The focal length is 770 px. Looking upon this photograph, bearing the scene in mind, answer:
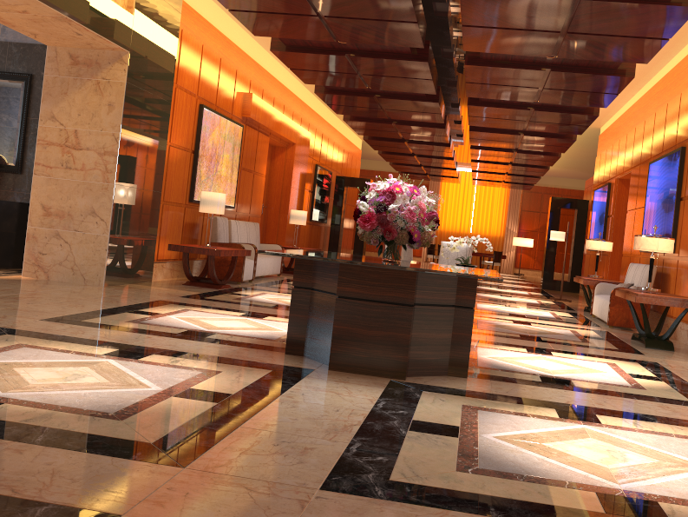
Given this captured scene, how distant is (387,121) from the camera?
15953mm

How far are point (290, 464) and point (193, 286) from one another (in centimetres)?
750

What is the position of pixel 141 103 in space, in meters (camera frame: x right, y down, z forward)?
(-2.46, -1.88, 9.38)

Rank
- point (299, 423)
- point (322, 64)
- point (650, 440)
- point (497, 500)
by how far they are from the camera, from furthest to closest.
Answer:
point (322, 64), point (650, 440), point (299, 423), point (497, 500)

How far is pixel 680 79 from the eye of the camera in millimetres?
11059

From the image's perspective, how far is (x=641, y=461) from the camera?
361 cm

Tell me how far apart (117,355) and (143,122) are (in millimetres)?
5236

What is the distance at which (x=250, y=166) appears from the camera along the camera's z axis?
46.4 ft

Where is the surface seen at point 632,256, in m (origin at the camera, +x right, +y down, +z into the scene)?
(5.01, -0.03, 13.25)

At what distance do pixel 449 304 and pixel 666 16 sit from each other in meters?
3.89

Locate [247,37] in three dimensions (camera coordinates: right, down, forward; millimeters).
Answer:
(-1671, -3830, 13280)

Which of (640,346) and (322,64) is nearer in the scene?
(640,346)

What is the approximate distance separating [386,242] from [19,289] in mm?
4254

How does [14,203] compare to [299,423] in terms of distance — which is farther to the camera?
[14,203]

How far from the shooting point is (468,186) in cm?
3212

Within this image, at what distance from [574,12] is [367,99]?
622 cm

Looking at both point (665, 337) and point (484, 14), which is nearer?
point (484, 14)

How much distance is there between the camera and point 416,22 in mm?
8314

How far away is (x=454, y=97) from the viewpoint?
55.3 feet

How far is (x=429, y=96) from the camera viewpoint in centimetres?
1293

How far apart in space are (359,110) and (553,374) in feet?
31.3

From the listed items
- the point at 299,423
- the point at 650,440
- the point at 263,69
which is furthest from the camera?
the point at 263,69

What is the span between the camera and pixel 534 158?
1899 cm
